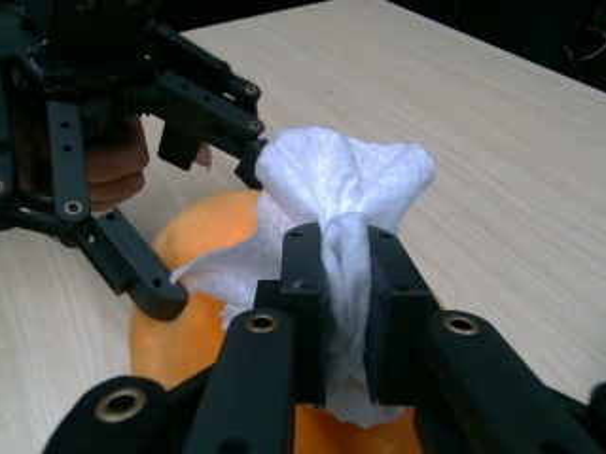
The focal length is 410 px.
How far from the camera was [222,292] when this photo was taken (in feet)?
0.354

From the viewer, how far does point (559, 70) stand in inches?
61.52

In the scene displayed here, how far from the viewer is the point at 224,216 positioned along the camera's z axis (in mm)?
124

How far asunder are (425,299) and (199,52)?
0.526 ft

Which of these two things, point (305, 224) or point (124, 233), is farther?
point (124, 233)

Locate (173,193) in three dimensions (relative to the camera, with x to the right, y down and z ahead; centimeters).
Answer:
(-9.8, -2.5, 31.0)

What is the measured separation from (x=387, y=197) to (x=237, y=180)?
0.236 m

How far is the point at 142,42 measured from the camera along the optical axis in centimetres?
17.7

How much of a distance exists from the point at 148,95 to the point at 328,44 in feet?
1.316

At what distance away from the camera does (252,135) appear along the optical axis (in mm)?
179

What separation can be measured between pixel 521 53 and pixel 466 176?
4.861 ft

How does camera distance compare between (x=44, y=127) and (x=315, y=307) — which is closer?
(x=315, y=307)

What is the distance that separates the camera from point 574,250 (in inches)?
11.27

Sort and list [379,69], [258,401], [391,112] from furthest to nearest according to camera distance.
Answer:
[379,69], [391,112], [258,401]

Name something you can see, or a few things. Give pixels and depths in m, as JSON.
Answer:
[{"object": "bunched white wipe", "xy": [339, 178], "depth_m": 0.104}]

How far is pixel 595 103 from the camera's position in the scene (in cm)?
43.7

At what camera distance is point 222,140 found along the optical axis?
7.20 inches

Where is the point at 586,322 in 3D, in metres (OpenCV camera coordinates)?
(0.167, 0.057, 0.245)
